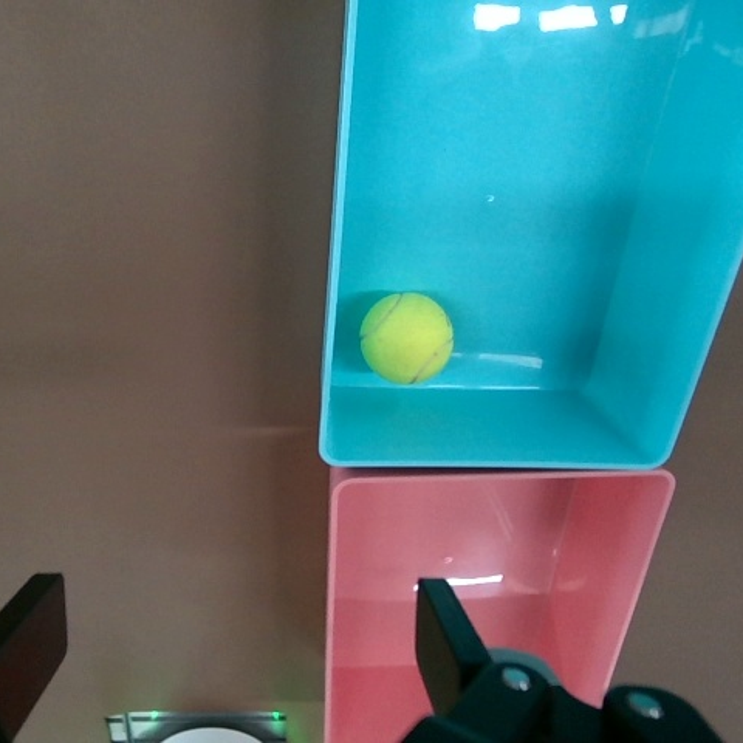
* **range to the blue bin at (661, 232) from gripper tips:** 391 millimeters
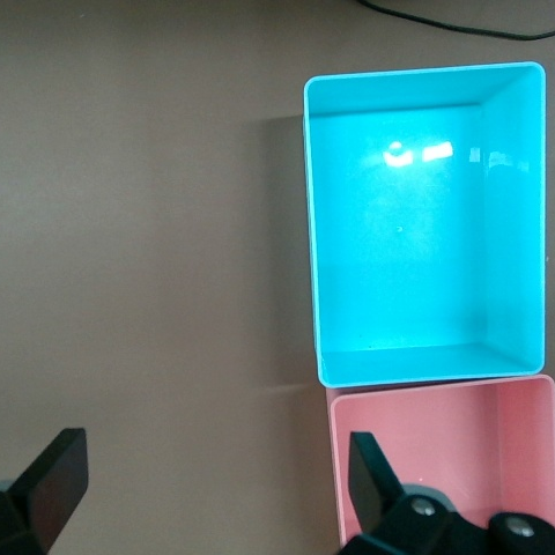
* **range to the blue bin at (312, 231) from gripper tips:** 334 millimeters
